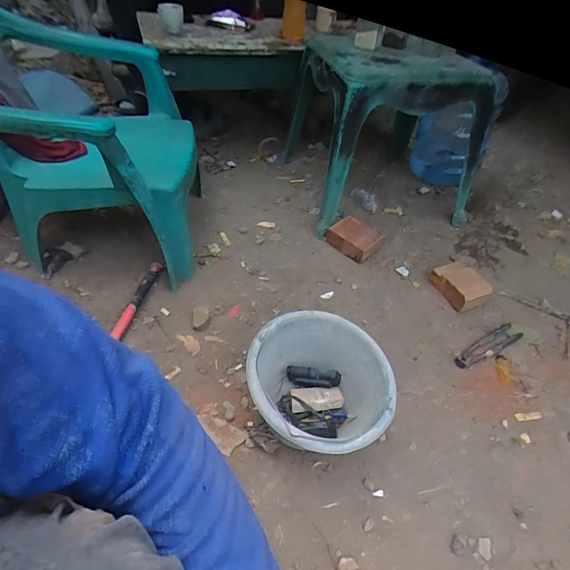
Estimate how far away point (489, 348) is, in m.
0.879
